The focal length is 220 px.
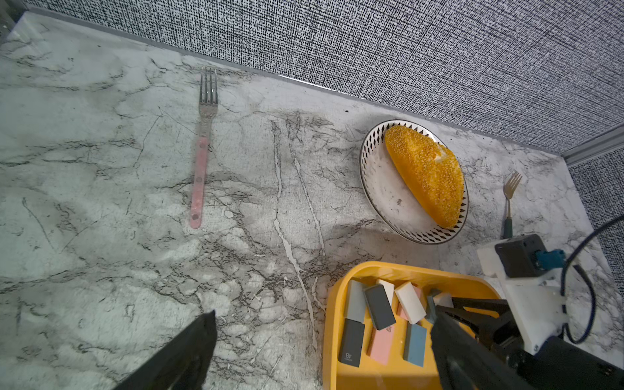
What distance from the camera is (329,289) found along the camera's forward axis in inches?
11.17

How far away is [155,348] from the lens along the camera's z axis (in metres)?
0.219

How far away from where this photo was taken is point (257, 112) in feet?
1.126

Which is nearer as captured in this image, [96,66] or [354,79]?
[96,66]

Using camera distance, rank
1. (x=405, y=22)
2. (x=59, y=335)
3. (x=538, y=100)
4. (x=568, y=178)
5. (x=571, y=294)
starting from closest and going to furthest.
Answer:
(x=59, y=335) < (x=405, y=22) < (x=571, y=294) < (x=538, y=100) < (x=568, y=178)

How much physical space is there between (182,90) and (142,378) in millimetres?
346

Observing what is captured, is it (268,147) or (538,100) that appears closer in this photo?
(268,147)

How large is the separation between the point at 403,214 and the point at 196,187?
29.8 cm

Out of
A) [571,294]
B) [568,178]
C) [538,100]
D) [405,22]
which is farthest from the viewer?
[568,178]

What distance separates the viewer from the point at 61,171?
24.8 centimetres

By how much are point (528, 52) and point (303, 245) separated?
1.600 ft

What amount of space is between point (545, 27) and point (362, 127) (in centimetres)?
31.3

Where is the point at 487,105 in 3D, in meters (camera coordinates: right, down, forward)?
(0.375, -0.179, 0.462)

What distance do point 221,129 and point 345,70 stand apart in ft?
0.788

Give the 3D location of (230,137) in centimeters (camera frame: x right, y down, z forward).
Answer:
(-11.4, -7.5, 31.6)

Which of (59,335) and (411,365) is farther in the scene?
(411,365)

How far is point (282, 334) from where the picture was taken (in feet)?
0.829

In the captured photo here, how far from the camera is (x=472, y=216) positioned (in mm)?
398

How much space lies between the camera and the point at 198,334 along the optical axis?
82 mm

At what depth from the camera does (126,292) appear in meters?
0.228

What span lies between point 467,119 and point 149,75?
60.1 centimetres

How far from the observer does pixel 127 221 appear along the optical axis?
9.80 inches

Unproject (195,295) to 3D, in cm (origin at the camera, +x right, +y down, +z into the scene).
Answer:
(-12.6, 10.2, 24.3)
